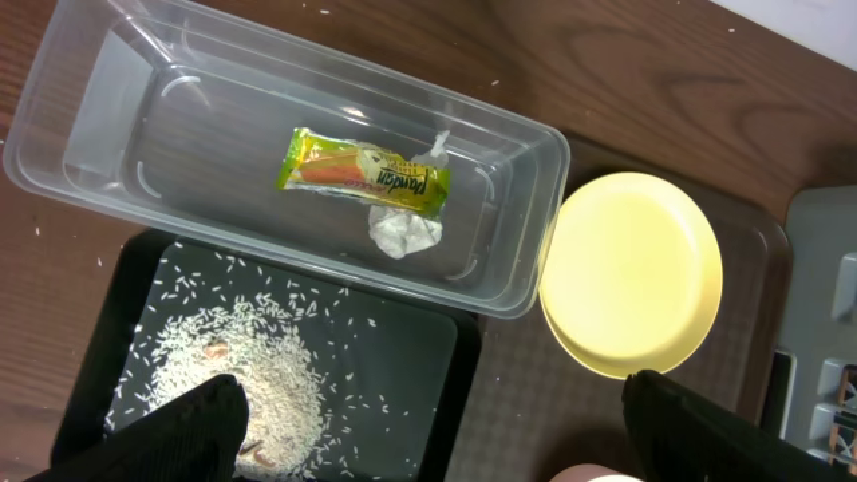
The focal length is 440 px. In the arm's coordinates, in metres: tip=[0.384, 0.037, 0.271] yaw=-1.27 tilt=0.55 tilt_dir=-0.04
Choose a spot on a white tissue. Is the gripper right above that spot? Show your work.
White tissue: pixel (406, 233)
Spot straight below the gripper: (363, 301)
Offset right in the picture ~ 0.030 m
Offset up in the picture ~ 0.056 m
Picture right, in the arm's axes = (cos(yaw), sin(yaw)) = (cos(-1.27), sin(-1.27)) = (0.296, -0.955)
Picture up, in the arm's axes = (-sin(yaw), cos(yaw)) = (0.955, 0.296)
Move = offset right * picture right + offset up * picture up = 0.030 * (0.296, -0.955) + 0.056 * (0.955, 0.296) = (0.062, -0.012) m
Goal = tip + move = (0.384, 0.037) + (0.062, -0.012) = (0.446, 0.025) m
Length of the move = sqrt(0.062**2 + (-0.012)**2) = 0.063 m
Lined up (within 0.02 m)? 0.063 >= 0.02, so no
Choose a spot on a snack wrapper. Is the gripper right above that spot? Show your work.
Snack wrapper: pixel (331, 166)
Spot straight below the gripper: (363, 301)
Offset right in the picture ~ -0.029 m
Offset up in the picture ~ 0.107 m
Picture right, in the arm's axes = (cos(yaw), sin(yaw)) = (cos(-1.27), sin(-1.27)) = (0.296, -0.955)
Picture up, in the arm's axes = (-sin(yaw), cos(yaw)) = (0.955, 0.296)
Move = offset right * picture right + offset up * picture up = -0.029 * (0.296, -0.955) + 0.107 * (0.955, 0.296) = (0.094, 0.059) m
Goal = tip + move = (0.384, 0.037) + (0.094, 0.059) = (0.478, 0.096) m
Length of the move = sqrt(0.094**2 + 0.059**2) = 0.111 m
Lined up (within 0.02 m)? 0.111 >= 0.02, so no
